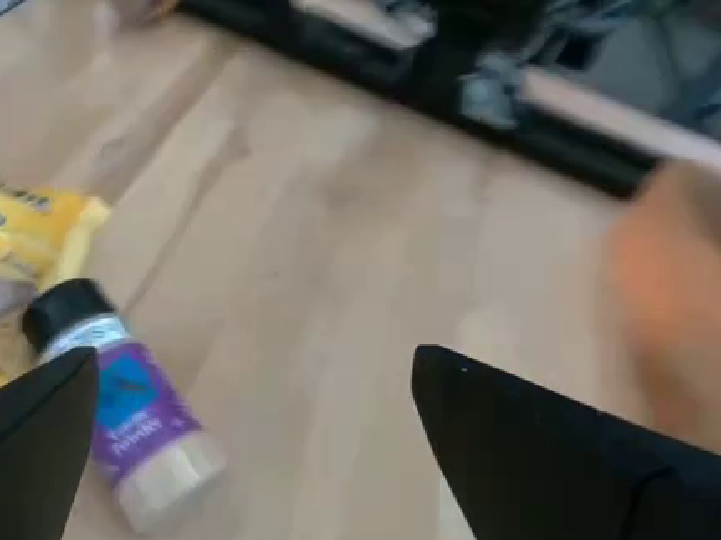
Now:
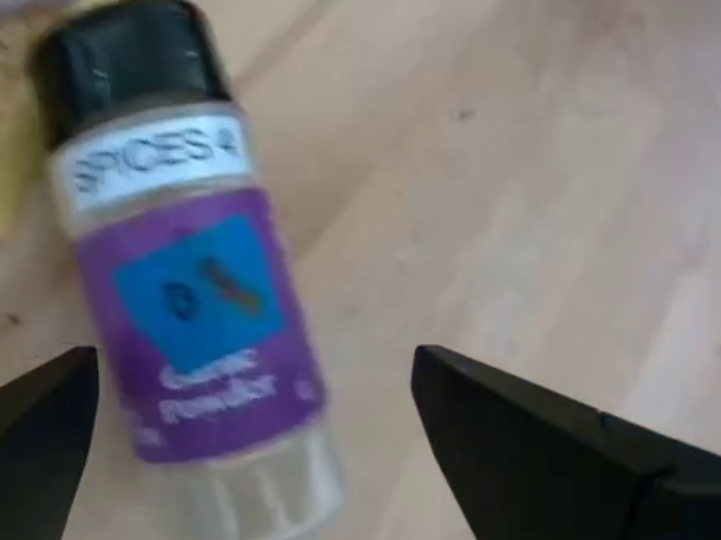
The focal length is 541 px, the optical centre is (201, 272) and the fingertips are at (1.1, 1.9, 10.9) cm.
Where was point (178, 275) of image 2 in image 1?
[104, 387]
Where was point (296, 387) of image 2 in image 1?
[173, 422]
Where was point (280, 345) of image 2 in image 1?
[158, 404]
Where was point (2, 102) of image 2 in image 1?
[12, 348]
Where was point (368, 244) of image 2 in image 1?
[231, 363]
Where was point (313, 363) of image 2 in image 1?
[183, 412]
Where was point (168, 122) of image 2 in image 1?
[84, 327]
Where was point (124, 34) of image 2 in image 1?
[58, 298]
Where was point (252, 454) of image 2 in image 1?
[155, 457]
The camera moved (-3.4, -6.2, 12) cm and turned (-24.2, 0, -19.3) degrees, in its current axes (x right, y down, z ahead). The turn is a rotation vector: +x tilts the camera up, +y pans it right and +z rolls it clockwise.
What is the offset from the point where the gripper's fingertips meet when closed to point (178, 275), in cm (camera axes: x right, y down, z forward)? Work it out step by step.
Match in image 1: (104, 387)
Lens distortion: small
Corrected for the turn = (104, 387) rotated by (24.2, 0, 19.3) degrees = (109, 120)
Disparity in y = 120 - 275 = -155 px
Pixels from centre = 120 - 272 = -152 px
Depth = (focal length × move down - pixels from centre × move ahead) / disparity = (541 × (-6.2) - (-152) × 12) / (-155) = (-3354.2 - (-1824)) / (-155) = -1530.2 / (-155) = 9.9 cm
Right of the camera = (x - centre x) × depth / focal length = (178 - 201) × 9.9 / 541 = -0.4 cm
Down from the camera = (y - centre y) × depth / focal length = (275 - 272) × 9.9 / 541 = 0.1 cm
From the fingertips = (right, down, depth) - fingertips = (-0.4, 0.1, 9.9) - (1.1, 1.9, 10.9) = (-1.5, -1.8, -1.0) cm
If I closed now, would that point be between the fingertips? no
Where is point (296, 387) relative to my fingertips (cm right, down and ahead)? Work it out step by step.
Match in image 1: (173, 422)
Lens distortion: small
Corrected for the turn = (173, 422) rotated by (24.2, 0, 19.3) degrees = (165, 176)
Disparity in y = 176 - 387 = -211 px
Pixels from centre = 176 - 272 = -96 px
Depth = (focal length × move down - pixels from centre × move ahead) / disparity = (541 × (-6.2) - (-96) × 12) / (-211) = (-3354.2 - (-1152)) / (-211) = -2202.2 / (-211) = 10.4 cm
Right of the camera = (x - centre x) × depth / focal length = (296 - 201) × 10.4 / 541 = 1.8 cm
Down from the camera = (y - centre y) × depth / focal length = (387 - 272) × 10.4 / 541 = 2.2 cm
From the fingertips = (right, down, depth) - fingertips = (1.8, 2.2, 10.4) - (1.1, 1.9, 10.9) = (0.7, 0.3, -0.5) cm
If I closed now, would that point be between the fingertips? yes
